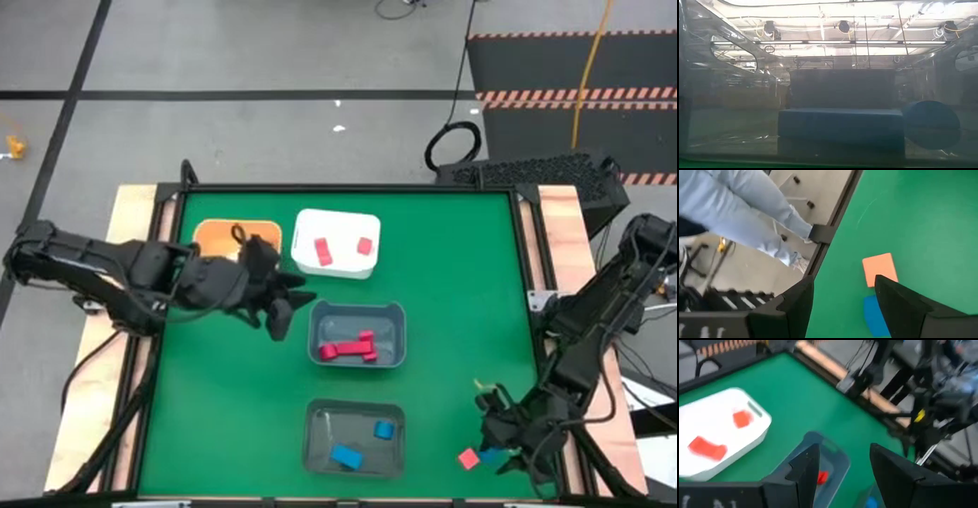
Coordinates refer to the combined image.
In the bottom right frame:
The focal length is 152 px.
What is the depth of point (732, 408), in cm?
39.1
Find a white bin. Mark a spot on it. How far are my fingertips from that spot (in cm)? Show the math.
Where the fingertips would meet: at (843, 451), depth ≈ 11.0 cm
White bin: at (721, 433), depth ≈ 38.1 cm
Forward = object depth - fingertip depth = 38.1 - 11.0 = 27.1 cm
Right of the fingertips ≈ -28.6 cm
Down from the fingertips ≈ 0.2 cm
Total distance = sqrt(forward^2 + right^2 + down^2) = sqrt(27.1^2 + (-28.6)^2 + 0.2^2) = 39.4 cm
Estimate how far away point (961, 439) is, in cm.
246.0
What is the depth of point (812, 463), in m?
0.082
